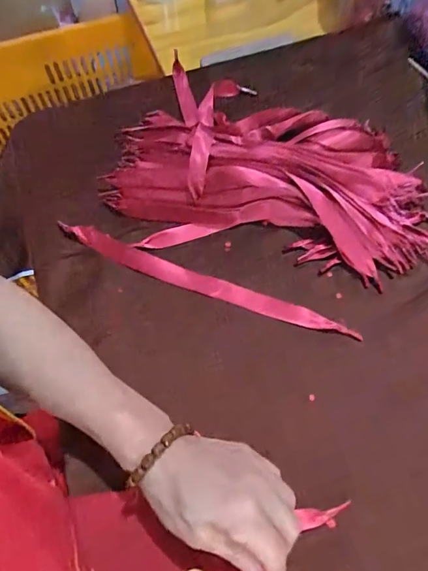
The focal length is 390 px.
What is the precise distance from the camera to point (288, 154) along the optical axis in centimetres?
40.9

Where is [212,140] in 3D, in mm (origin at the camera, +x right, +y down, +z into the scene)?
(-2, -148, 405)

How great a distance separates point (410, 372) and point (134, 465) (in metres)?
0.257

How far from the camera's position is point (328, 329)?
35.7 centimetres

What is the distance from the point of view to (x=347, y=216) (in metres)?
0.389

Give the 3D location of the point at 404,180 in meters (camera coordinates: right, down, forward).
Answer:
(0.193, -0.106, 0.401)

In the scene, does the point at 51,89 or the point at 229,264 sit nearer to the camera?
the point at 229,264

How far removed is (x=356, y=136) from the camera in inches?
16.92

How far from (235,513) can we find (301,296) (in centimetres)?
20.6

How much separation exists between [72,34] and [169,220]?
66.5cm

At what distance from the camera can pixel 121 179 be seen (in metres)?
0.427

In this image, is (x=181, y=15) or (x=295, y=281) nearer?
(x=295, y=281)

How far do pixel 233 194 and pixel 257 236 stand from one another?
0.050 m

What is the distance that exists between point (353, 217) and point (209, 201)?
14.6cm

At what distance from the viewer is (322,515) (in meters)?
0.289

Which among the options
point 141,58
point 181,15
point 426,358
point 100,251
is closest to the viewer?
point 426,358

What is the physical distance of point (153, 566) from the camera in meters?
0.279

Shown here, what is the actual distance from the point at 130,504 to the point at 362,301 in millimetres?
265

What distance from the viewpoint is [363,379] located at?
37.3 cm

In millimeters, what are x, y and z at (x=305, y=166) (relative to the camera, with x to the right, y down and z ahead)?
(90, -118, 392)

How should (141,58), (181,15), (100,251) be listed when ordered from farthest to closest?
1. (141,58)
2. (181,15)
3. (100,251)

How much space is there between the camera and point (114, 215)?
1.400ft

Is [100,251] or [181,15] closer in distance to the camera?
[100,251]
